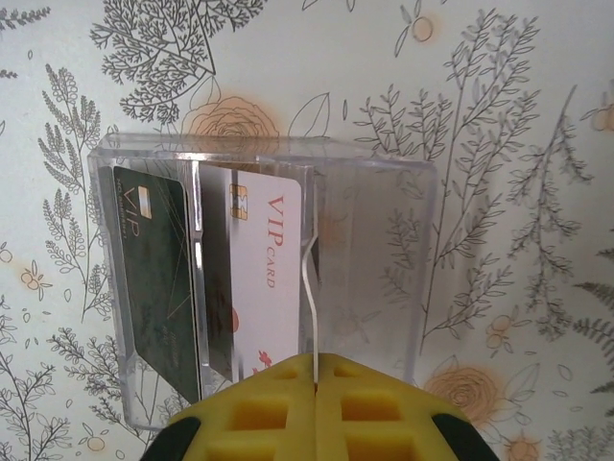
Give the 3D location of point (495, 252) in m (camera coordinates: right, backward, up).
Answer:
(0.087, -0.175, -0.010)

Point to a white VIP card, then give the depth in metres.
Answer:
(273, 260), 0.122 metres

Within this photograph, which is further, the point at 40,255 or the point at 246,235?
the point at 40,255

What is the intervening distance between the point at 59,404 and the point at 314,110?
19.2cm

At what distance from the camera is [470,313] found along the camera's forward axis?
0.603 feet

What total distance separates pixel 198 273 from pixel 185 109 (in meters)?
0.067

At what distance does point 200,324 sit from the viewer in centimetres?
14.1

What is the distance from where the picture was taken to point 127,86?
148 mm

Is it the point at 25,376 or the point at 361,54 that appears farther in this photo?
the point at 25,376

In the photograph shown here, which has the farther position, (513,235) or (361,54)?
(513,235)

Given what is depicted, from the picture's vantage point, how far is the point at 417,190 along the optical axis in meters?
0.165

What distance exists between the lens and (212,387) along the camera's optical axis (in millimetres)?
148

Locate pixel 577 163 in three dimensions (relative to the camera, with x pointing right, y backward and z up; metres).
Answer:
(0.119, -0.165, 0.029)

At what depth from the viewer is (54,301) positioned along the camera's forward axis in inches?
6.77

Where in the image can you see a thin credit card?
(314, 318)

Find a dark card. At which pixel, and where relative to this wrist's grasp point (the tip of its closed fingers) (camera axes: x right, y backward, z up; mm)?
(158, 279), offset (-60, -52, 17)

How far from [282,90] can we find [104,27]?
0.071 metres

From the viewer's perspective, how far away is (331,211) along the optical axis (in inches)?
6.50

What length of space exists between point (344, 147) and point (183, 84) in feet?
0.228

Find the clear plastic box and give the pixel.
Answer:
(384,173)

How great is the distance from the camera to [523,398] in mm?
200
